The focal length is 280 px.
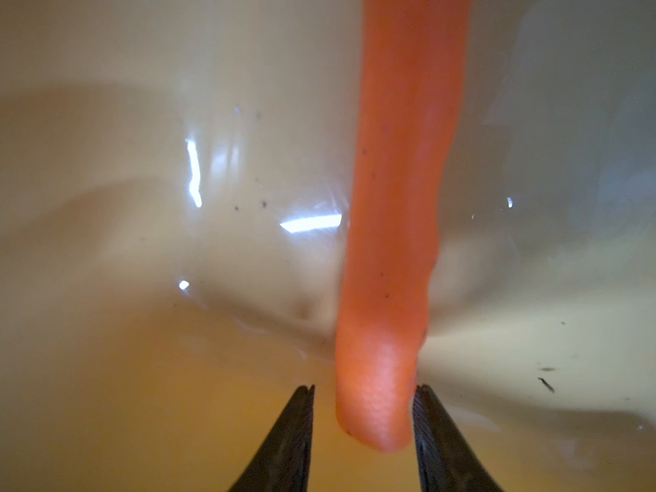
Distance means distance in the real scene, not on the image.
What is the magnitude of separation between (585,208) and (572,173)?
0.034 feet

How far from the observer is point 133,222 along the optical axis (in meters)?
0.08

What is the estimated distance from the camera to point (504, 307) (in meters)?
0.08

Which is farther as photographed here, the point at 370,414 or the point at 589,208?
the point at 370,414

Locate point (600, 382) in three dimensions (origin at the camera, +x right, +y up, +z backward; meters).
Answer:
(0.107, -0.050, -0.098)

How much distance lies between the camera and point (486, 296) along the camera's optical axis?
0.08 m

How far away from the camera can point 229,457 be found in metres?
0.09

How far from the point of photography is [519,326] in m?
0.09

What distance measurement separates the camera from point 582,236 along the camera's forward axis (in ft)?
0.21

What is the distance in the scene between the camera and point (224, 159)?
7.0 cm

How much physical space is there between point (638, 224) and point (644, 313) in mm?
35

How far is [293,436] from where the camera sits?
7.5 cm

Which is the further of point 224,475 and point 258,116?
point 224,475

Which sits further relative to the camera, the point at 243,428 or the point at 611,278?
the point at 243,428

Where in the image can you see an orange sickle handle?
(400, 213)

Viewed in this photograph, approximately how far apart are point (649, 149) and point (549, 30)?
0.03m

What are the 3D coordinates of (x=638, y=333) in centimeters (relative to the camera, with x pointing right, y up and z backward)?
(10.2, -2.7, -8.0)
